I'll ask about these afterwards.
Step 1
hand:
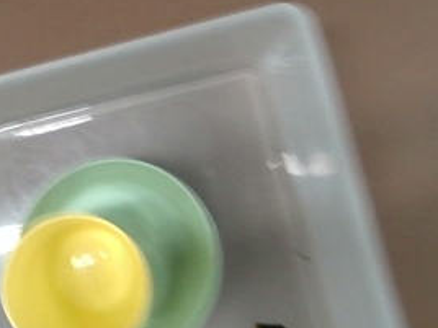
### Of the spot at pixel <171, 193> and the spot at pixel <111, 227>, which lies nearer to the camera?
Should be the spot at pixel <111, 227>.

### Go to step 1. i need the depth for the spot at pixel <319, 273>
Close to 16.5 inches.

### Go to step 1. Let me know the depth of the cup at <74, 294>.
The cup at <74, 294> sits about 12.3 inches away.

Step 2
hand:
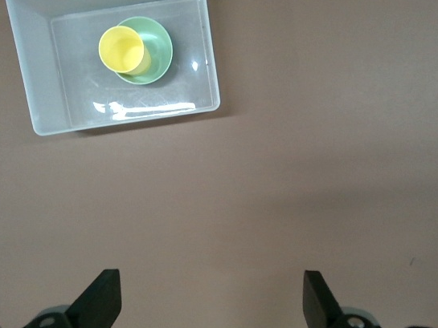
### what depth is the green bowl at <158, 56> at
Around 23.8 inches.

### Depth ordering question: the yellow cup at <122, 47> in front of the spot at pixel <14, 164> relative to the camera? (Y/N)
Y

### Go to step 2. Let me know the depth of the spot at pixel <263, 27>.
About 23.9 inches.

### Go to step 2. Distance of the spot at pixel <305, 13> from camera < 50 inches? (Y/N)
Y

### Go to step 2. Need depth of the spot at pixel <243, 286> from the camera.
Close to 25.6 inches.

